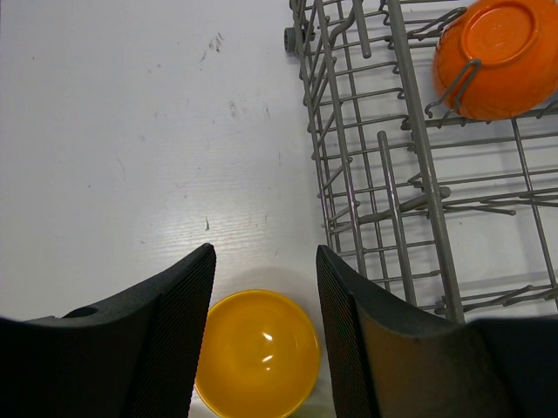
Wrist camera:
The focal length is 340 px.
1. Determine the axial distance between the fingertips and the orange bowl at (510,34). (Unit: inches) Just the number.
8.3
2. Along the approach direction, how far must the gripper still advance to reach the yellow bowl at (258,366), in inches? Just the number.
0.4
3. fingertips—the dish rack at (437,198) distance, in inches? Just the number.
2.9
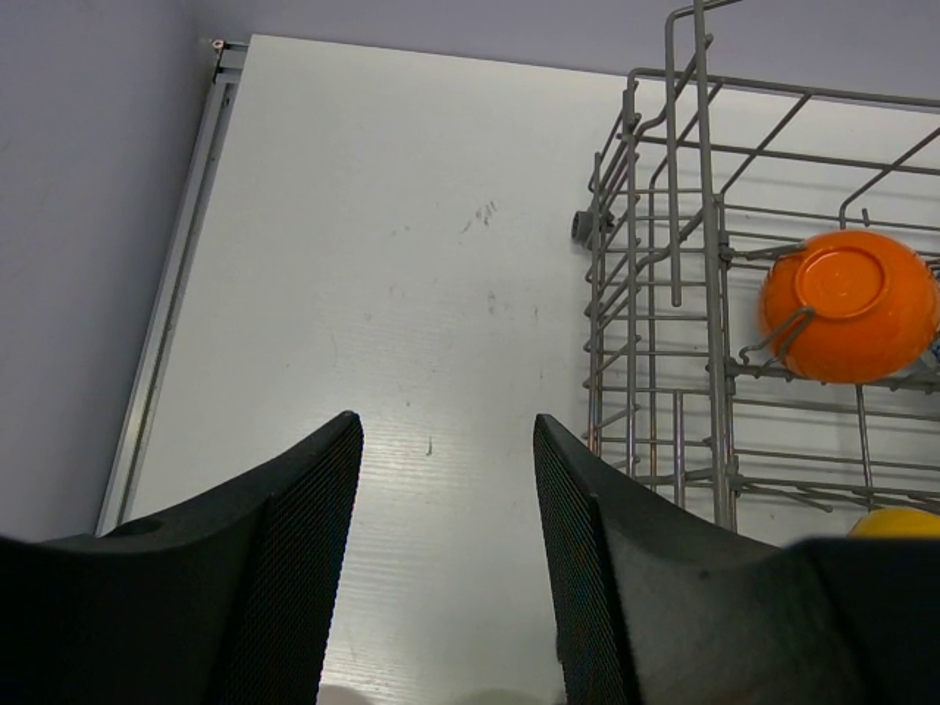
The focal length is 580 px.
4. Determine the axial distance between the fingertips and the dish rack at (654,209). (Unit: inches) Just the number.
13.8
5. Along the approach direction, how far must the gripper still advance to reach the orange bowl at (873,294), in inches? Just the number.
7.6
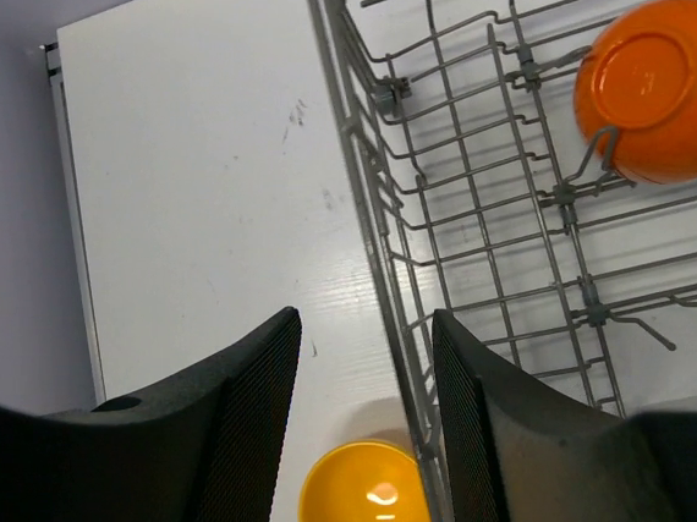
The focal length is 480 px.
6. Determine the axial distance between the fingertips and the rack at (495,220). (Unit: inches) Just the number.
7.5
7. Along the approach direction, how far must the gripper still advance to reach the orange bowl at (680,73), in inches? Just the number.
6.4
